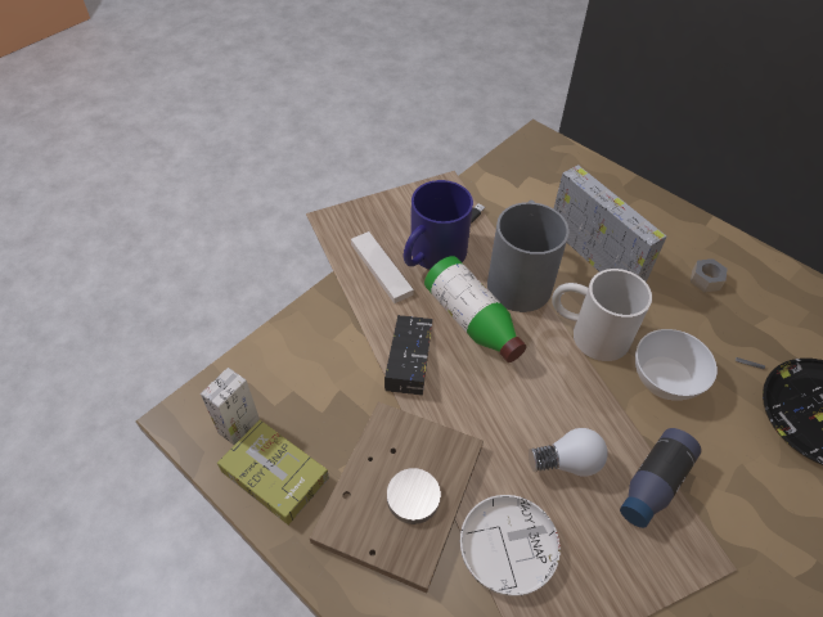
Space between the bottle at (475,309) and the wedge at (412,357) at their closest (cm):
2 centimetres
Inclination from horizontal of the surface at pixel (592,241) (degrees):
90°
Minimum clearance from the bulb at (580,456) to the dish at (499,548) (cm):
3 centimetres
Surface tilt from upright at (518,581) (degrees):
90°
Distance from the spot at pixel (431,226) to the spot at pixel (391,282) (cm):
9 centimetres
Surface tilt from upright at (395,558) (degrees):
90°
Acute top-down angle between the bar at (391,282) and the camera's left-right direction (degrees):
59°
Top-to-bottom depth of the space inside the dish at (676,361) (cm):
4 centimetres
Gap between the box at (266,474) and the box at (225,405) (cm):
1 centimetre
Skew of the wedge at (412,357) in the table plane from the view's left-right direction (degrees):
83°
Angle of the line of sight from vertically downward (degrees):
37°
